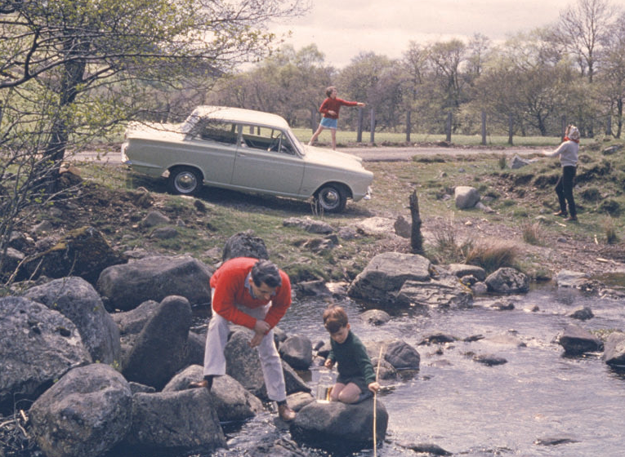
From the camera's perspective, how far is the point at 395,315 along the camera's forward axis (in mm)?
12799

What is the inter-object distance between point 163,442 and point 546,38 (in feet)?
172

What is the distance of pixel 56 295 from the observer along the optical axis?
352 inches

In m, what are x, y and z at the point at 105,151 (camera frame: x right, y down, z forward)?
(-2.91, -1.09, 11.28)

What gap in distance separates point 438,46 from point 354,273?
42811 millimetres

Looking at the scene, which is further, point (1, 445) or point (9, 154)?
point (9, 154)

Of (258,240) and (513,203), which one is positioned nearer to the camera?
(258,240)

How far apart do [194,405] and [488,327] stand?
596 centimetres

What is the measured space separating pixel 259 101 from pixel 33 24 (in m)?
36.6

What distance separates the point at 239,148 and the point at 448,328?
6.75 m

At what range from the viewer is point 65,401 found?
7.00 metres

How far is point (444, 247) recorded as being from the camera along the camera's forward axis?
53.2 ft

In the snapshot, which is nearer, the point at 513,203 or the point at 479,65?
the point at 513,203

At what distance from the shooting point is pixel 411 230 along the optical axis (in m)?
16.3

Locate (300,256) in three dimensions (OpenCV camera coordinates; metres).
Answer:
(-0.22, 0.52, 14.67)

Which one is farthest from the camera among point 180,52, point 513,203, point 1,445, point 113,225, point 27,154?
point 513,203

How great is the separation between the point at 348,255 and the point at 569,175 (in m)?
6.32

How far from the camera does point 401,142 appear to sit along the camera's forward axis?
33.2m

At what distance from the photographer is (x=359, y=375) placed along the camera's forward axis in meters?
7.91

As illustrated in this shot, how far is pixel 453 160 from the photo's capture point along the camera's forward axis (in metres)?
25.3

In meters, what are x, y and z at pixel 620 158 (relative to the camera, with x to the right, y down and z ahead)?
(8.23, -1.87, 21.62)

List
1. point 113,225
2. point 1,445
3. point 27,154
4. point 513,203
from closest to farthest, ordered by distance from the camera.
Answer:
point 1,445, point 27,154, point 113,225, point 513,203

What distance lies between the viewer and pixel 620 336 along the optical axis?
10740 millimetres
